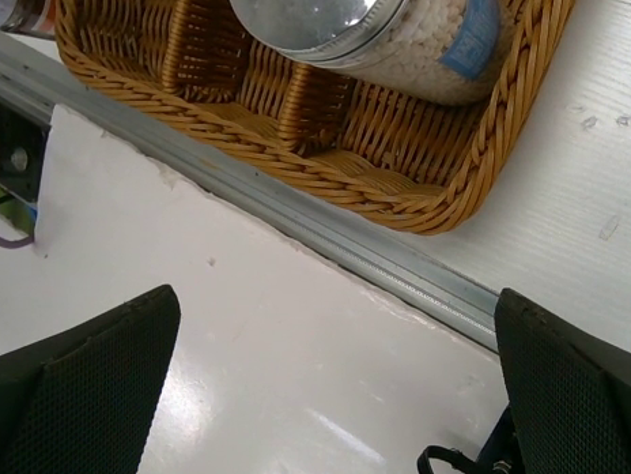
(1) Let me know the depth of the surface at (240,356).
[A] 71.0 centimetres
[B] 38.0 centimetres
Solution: B
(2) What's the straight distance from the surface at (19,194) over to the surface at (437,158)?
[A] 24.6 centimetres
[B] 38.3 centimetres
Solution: B
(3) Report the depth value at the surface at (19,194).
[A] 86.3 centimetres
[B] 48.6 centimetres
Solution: B
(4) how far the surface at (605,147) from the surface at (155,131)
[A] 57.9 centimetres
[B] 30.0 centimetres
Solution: B
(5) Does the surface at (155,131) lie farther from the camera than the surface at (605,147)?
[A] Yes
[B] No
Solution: A
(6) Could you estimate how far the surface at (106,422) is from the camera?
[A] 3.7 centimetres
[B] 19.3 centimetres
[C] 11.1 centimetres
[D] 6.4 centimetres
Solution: C
